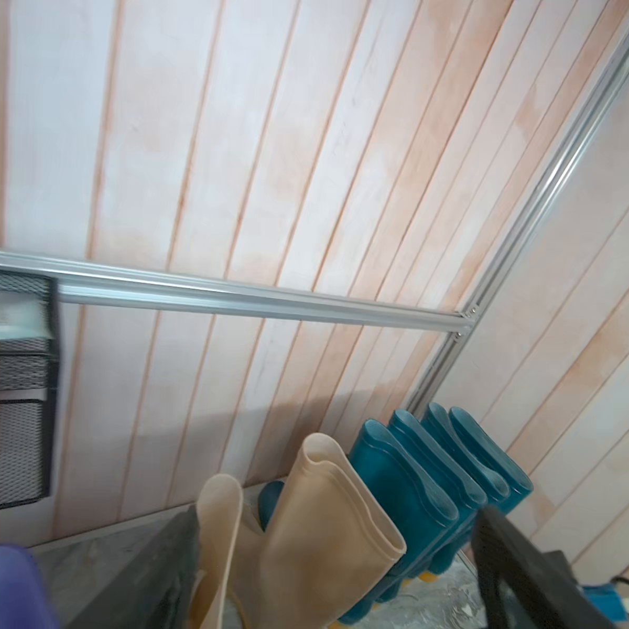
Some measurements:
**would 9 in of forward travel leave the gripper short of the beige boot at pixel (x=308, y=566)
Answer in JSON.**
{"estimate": false}

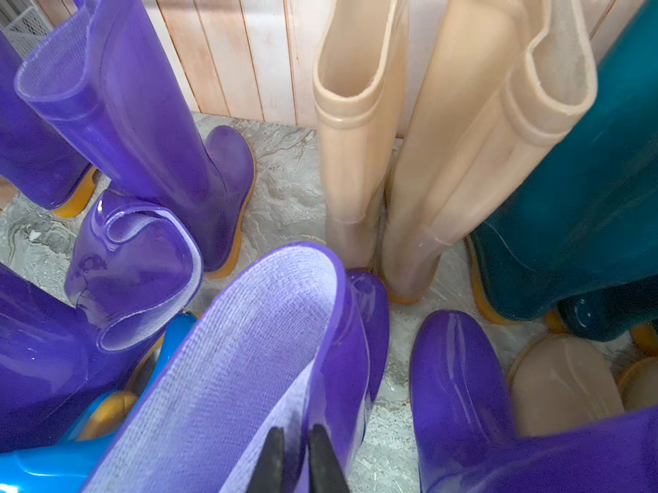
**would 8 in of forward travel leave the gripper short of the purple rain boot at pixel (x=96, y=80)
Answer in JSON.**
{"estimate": false}

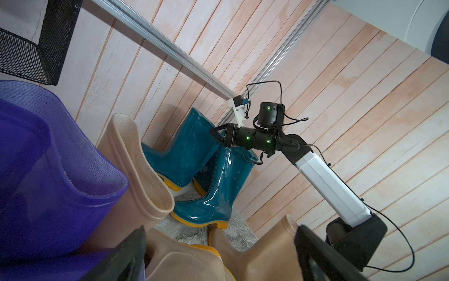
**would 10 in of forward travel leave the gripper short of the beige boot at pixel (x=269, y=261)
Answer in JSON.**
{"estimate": false}

